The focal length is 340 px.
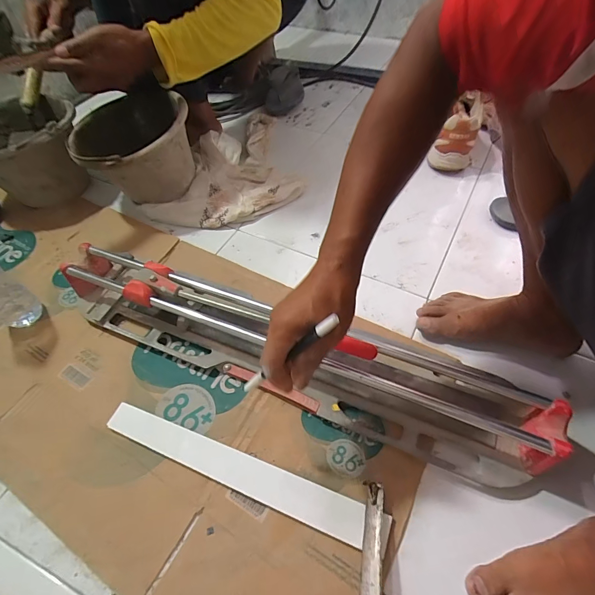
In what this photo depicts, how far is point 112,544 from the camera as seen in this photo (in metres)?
0.42

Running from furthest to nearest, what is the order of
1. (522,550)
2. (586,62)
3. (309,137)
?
(309,137) > (522,550) > (586,62)

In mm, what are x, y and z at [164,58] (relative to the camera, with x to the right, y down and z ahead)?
(-244, -439, 631)

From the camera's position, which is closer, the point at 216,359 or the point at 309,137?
the point at 216,359

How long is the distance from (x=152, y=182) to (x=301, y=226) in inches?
12.73

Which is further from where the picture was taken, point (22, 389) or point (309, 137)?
point (309, 137)

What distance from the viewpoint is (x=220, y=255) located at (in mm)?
682

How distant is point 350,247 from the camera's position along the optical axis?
32.5 centimetres

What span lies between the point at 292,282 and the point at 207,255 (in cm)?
18.2

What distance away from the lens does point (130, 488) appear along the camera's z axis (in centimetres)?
45.1

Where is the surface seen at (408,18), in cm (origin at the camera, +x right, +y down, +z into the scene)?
(42.3, -106.5, 131.3)

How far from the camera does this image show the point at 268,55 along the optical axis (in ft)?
4.11

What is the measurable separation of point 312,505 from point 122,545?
0.774ft

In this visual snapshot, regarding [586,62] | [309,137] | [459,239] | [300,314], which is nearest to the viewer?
[586,62]

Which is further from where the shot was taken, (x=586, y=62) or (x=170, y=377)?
(x=170, y=377)

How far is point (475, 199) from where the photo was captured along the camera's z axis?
0.73 meters

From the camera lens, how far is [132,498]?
0.45 m

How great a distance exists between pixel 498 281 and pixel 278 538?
0.53 metres

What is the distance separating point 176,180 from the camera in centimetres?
76.4

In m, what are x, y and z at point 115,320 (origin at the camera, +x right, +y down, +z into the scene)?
(-0.320, 0.040, 0.607)

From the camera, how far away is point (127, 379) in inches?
21.47

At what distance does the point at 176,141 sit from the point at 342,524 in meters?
0.72

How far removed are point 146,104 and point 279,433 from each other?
0.72 meters
